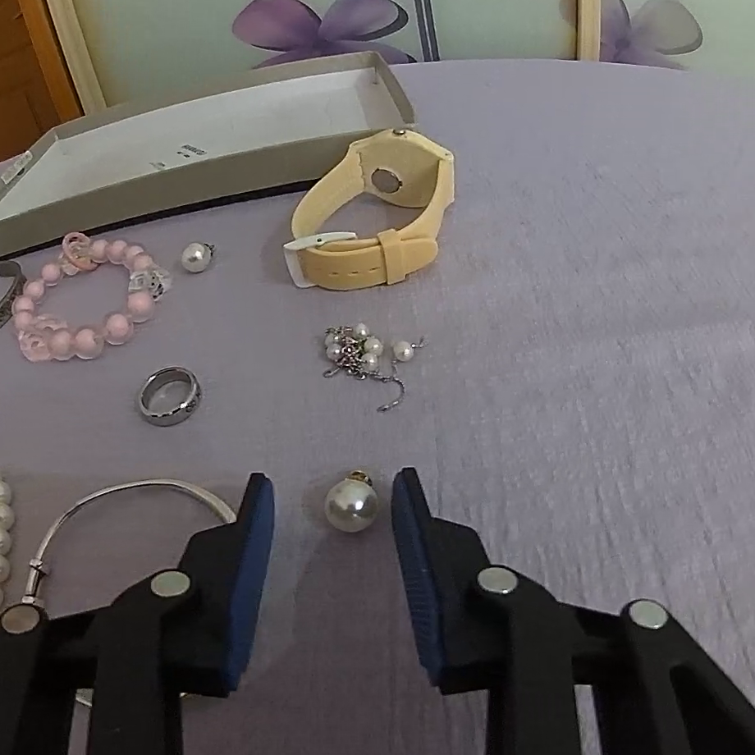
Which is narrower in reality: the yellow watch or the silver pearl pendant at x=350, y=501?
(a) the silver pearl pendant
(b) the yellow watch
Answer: (a)
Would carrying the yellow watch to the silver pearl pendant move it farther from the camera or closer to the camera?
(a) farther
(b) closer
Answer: (b)
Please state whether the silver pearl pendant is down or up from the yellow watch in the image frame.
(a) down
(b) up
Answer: (a)
